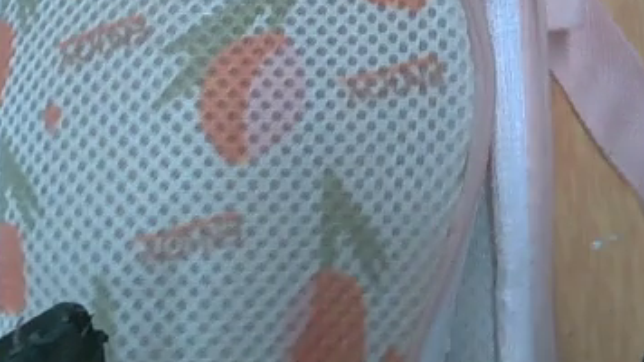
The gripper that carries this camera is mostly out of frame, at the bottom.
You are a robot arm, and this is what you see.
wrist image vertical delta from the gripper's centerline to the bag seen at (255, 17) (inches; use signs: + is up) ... +0.9
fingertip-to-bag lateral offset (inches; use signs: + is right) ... -1.0
